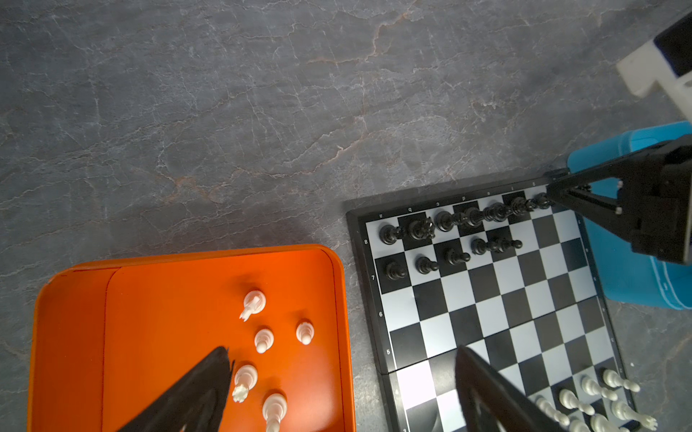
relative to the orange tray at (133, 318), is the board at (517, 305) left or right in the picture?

Right.

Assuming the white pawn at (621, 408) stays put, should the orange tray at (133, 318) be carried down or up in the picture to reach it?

Down.

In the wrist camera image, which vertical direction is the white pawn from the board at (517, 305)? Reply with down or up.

Down.

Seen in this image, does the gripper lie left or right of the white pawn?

Left.

